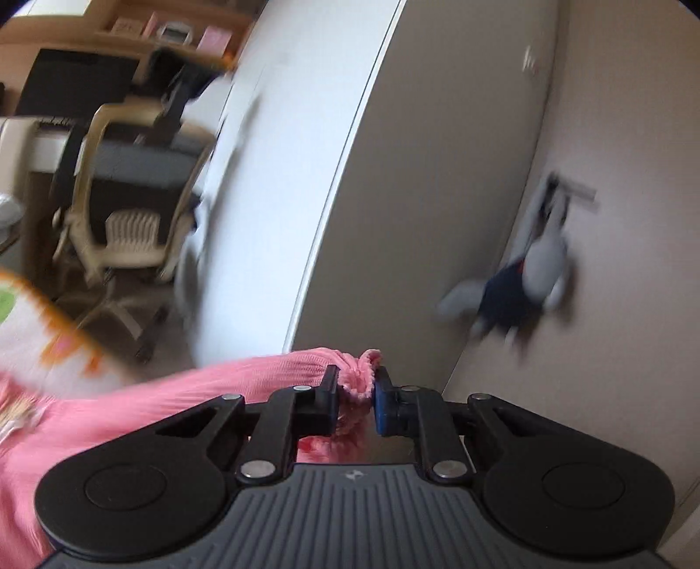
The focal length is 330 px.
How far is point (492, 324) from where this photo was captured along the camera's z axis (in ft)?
2.43

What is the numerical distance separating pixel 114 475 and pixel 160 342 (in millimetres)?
1379

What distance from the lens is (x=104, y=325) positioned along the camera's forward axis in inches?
41.00

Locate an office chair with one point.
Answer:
(123, 210)

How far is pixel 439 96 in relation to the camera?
53.2 cm

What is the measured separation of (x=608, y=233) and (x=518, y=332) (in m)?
0.35

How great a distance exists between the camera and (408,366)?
2.661 ft

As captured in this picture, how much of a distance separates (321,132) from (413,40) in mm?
252

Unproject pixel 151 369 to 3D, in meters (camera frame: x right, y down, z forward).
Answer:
(-0.745, 0.266, 1.006)

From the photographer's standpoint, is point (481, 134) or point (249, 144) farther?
point (249, 144)

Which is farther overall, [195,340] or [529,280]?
[195,340]

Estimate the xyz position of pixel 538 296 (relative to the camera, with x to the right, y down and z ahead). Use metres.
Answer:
(0.404, 0.000, 0.638)

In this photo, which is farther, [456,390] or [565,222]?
[456,390]

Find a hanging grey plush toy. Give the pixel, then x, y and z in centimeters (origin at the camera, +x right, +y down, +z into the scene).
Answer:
[521, 285], at (36.9, -2.6, 65.8)

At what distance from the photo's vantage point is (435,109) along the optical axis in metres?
0.54

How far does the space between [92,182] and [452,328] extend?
1146mm

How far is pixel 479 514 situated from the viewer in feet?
0.14

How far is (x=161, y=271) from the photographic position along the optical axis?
39.04 inches

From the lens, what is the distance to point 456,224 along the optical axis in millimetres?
701
